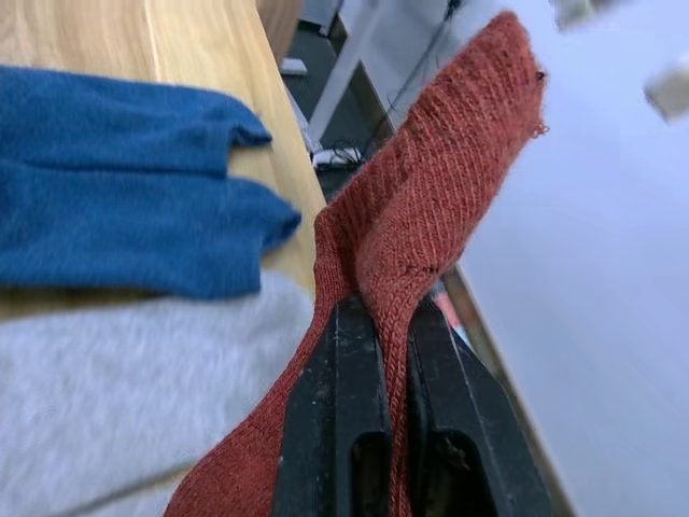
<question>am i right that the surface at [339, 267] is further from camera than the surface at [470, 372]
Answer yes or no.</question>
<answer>Yes</answer>
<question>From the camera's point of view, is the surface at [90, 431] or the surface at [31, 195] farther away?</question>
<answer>The surface at [31, 195]</answer>
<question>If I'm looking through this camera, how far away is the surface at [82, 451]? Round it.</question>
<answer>~6 inches</answer>
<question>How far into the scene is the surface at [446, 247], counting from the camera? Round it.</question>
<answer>~3 inches</answer>
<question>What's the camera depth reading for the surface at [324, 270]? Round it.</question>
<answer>~5 inches</answer>
